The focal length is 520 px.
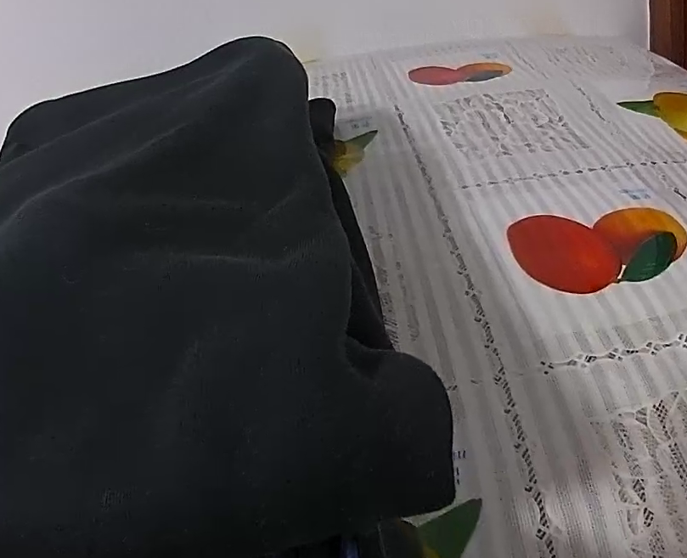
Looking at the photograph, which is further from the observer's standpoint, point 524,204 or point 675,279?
point 524,204

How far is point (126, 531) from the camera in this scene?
2.85 inches

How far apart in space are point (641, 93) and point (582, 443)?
0.309 metres

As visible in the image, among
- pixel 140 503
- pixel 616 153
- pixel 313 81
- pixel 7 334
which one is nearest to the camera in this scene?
pixel 140 503

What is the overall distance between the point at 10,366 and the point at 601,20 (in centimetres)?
61.8

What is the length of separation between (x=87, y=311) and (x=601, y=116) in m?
0.314

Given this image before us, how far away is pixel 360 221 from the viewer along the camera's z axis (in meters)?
0.229

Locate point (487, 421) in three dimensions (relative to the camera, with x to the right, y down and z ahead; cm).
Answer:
(4.1, 3.9, 13.9)

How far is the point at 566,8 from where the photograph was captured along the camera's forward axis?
1.599 ft

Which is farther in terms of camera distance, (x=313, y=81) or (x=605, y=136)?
(x=313, y=81)

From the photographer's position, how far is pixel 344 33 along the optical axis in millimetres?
495

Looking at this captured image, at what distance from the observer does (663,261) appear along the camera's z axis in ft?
0.590

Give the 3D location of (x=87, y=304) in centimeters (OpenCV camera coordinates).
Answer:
(-5.6, 0.5, 10.5)

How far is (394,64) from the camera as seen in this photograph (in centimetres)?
43.0

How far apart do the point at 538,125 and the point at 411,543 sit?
269mm

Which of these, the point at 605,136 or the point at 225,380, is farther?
the point at 605,136

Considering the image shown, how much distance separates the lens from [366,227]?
0.737 feet

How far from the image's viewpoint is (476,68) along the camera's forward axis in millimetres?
393

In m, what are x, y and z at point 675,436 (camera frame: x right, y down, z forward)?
(0.094, 0.041, 0.121)

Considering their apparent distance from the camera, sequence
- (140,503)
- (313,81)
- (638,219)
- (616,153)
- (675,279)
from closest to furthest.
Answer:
(140,503) → (675,279) → (638,219) → (616,153) → (313,81)

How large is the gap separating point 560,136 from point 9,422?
29.0cm

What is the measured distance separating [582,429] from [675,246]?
10.6 cm

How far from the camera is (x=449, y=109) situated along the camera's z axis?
1.060 feet
